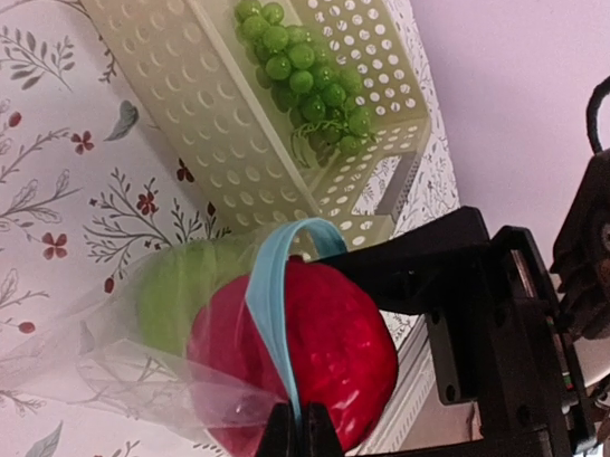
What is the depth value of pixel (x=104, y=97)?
Somewhere near 17.8 cm.
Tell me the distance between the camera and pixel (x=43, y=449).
Around 13.6 cm.
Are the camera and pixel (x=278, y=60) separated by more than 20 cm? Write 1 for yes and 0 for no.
1
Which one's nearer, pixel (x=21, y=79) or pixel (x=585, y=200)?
Pixel (x=585, y=200), it seems.
